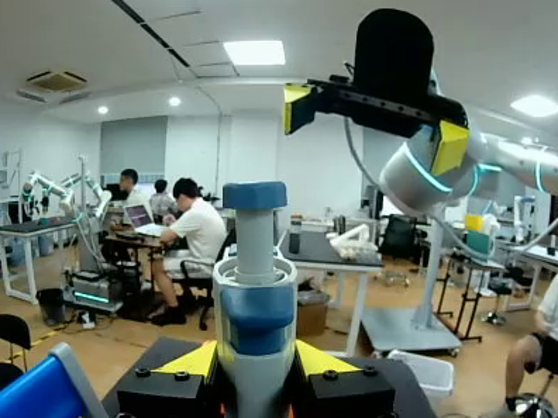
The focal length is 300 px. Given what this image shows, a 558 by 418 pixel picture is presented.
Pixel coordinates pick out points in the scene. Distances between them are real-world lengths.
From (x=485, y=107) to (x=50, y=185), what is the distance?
538.7 cm

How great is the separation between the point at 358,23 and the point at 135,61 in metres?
2.44

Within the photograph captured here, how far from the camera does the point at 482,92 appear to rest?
2.97 m

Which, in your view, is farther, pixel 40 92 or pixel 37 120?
pixel 37 120

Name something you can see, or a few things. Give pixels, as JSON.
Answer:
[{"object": "pipette", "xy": [254, 401]}]

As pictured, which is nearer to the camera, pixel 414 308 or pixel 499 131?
pixel 414 308

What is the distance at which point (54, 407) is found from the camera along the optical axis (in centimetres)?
16.6

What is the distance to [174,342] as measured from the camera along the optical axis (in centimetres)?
71.1

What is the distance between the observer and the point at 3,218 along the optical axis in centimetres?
315.3

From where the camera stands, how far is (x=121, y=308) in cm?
230.6

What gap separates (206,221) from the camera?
7.713ft

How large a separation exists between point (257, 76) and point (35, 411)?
4006mm

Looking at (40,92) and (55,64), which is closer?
(55,64)

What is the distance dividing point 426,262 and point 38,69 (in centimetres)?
635.5

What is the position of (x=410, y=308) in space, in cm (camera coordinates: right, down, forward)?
(133.0, 96.4, 265.9)

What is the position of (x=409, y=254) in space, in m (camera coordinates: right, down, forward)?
(1.771, 0.579, 3.748)

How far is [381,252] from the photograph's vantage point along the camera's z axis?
3.98 m

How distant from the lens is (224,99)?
439.3cm
